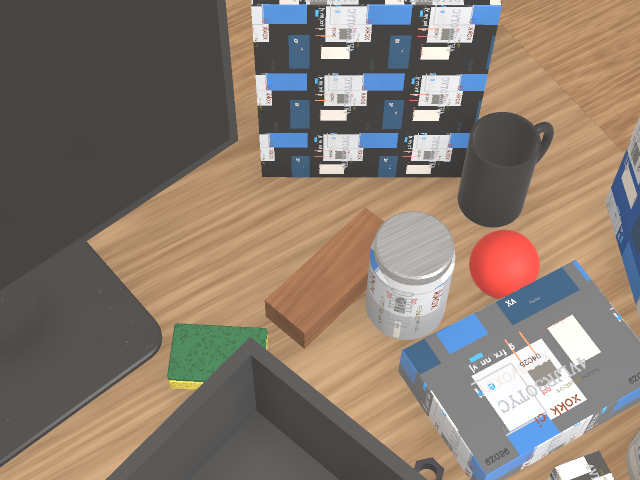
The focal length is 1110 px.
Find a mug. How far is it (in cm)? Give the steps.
Position in the image: (494, 184)
Endpoints: (488, 226), (516, 115)
Span in pixels = sqrt((516 - 488)^2 + (226 - 115)^2) = 114 px
Real span ≈ 11.8 cm
Distance = focal length * real span / span in pixels = 1110 * 11.8 / 114 = 114.9 cm
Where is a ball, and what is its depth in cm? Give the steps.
Position in the image: (503, 263)
Endpoints: (472, 277), (533, 246)
Span in pixels = sqrt((533 - 472)^2 + (277 - 246)^2) = 68 px
Real span ≈ 6.4 cm
Distance = focal length * real span / span in pixels = 1110 * 6.4 / 68 = 104.5 cm
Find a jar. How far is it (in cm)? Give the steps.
Position in the image: (409, 275)
Endpoints: (368, 271), (450, 279)
Span in pixels = sqrt((450 - 368)^2 + (279 - 271)^2) = 82 px
Real span ≈ 7.4 cm
Distance = focal length * real span / span in pixels = 1110 * 7.4 / 82 = 100.2 cm
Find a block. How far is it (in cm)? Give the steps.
Position in the image: (325, 282)
Endpoints: (313, 256), (354, 300)
Span in pixels = sqrt((354 - 313)^2 + (300 - 256)^2) = 60 px
Real span ≈ 5.8 cm
Distance = focal length * real span / span in pixels = 1110 * 5.8 / 60 = 107.3 cm
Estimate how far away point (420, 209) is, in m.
1.14
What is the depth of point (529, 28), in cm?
220.3
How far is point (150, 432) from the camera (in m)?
1.01
